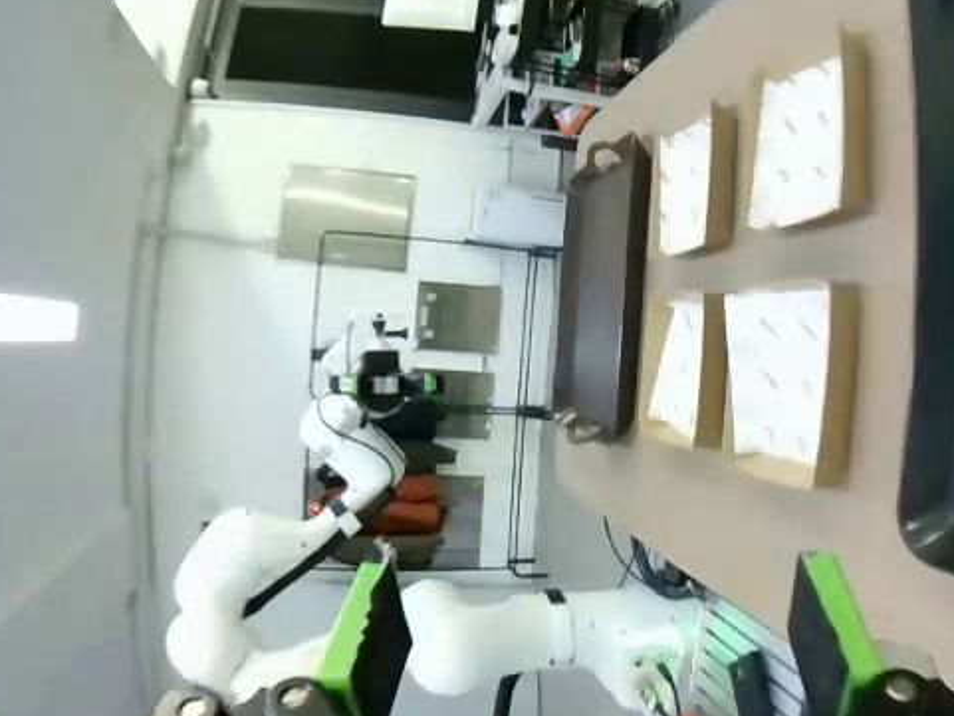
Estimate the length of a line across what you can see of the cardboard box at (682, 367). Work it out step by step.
Physical span ≈ 15.2 cm
Edges: (682, 294), (682, 447)
Apparent span = 447 − 294 = 153 px
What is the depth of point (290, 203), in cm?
411.8
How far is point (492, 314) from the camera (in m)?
4.450
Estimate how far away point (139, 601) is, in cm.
379.0
